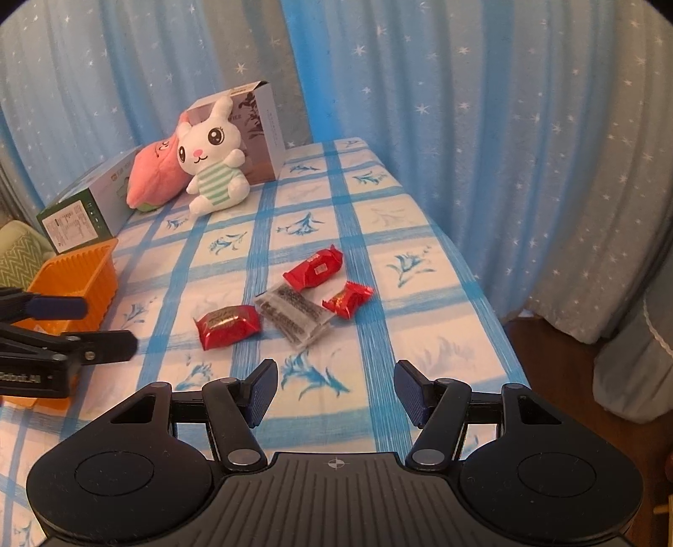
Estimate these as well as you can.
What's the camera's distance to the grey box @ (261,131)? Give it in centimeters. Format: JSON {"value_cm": 49.2}
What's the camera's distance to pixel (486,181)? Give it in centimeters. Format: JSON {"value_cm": 70.1}
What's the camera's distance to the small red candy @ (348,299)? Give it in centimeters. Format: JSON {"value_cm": 29.9}
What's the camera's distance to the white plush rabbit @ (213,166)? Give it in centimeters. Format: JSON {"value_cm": 45.4}
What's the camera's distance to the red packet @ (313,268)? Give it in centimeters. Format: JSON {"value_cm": 33.4}
